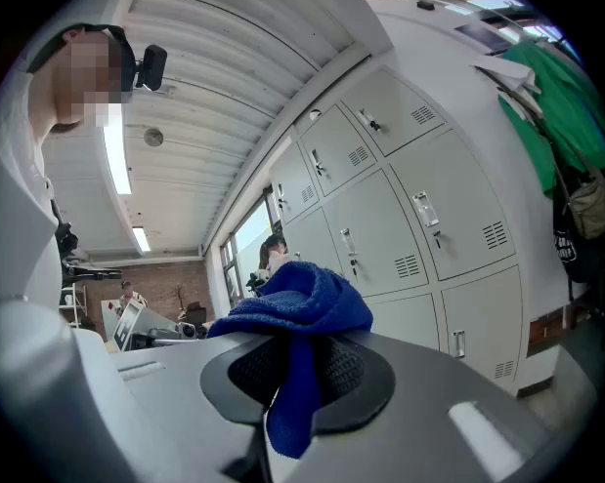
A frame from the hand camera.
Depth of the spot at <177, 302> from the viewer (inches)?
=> 130.3
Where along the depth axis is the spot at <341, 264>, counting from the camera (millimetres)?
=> 587
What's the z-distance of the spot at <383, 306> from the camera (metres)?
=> 0.462
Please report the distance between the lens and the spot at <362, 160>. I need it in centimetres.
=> 51.4
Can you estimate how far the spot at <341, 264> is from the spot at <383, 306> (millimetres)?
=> 226
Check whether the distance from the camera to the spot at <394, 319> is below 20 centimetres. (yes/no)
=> No.
